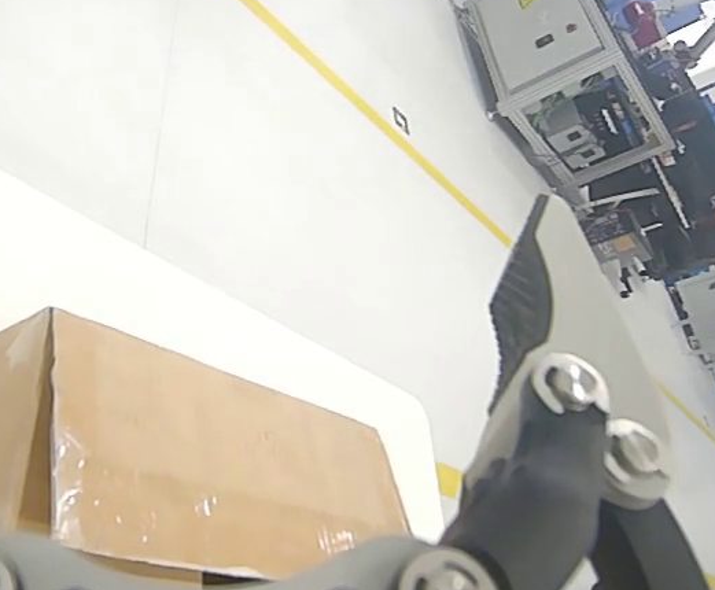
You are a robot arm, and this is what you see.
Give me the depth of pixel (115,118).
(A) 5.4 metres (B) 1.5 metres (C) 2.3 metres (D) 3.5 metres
B
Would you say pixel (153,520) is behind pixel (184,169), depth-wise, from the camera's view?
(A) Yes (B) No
B
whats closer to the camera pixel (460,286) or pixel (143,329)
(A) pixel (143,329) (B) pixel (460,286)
A
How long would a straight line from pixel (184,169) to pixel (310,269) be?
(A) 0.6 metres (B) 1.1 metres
A
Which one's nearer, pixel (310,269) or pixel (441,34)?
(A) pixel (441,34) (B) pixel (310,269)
B
